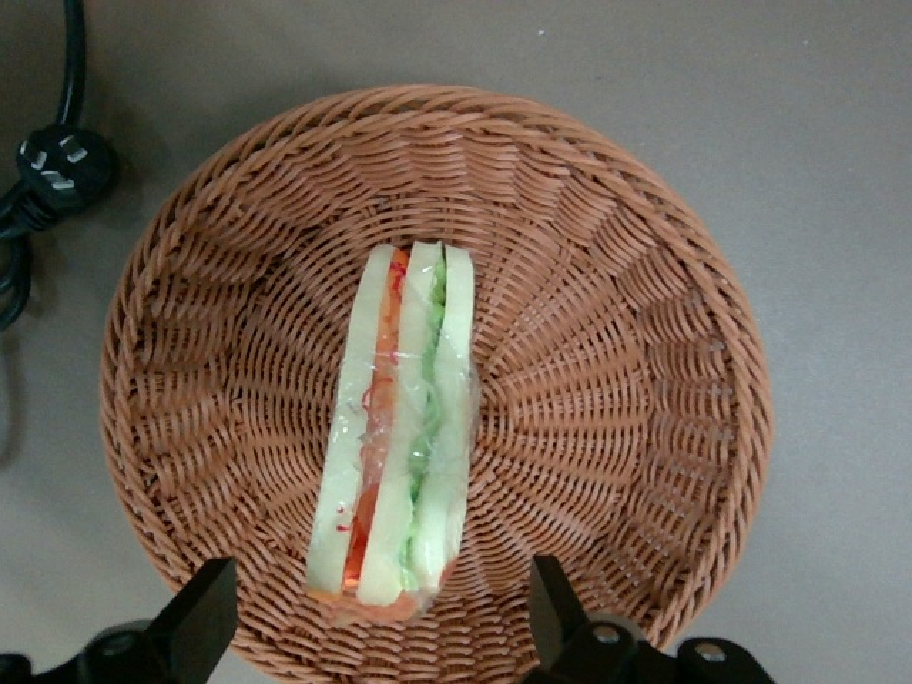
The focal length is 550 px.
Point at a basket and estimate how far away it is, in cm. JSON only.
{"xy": [626, 358], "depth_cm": 26.8}
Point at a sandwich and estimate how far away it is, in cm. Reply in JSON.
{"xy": [401, 428], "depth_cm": 19.9}
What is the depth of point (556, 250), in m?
0.26
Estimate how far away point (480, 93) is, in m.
0.21
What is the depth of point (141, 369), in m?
0.25
